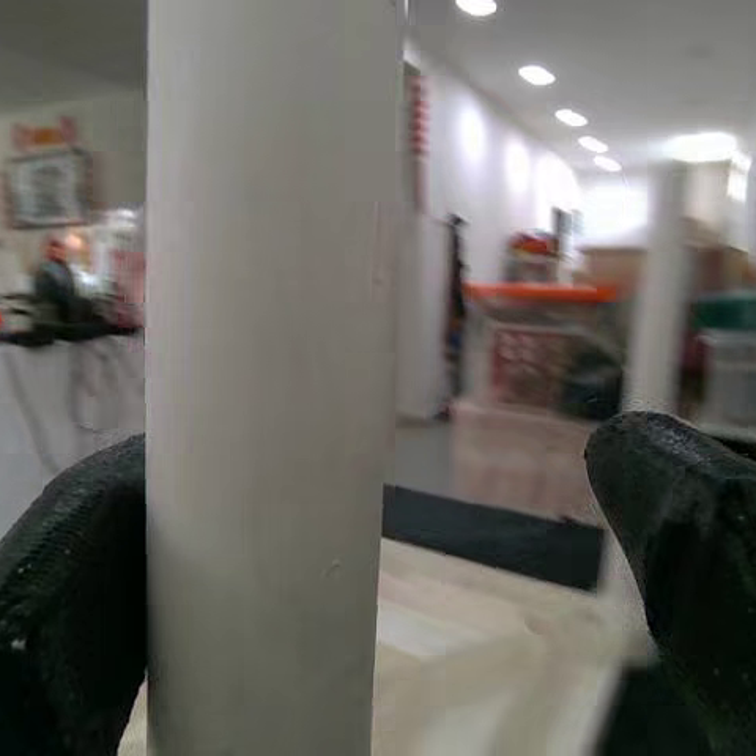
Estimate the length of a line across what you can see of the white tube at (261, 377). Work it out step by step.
Physical size ≈ 2.9 cm
Opposite edges: (148, 377), (391, 378)
Apparent size = sqrt((391 - 148)^2 + (378 - 377)^2) = 243 px
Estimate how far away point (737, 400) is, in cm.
91.2
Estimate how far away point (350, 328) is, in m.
0.070
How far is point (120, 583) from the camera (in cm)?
6.9
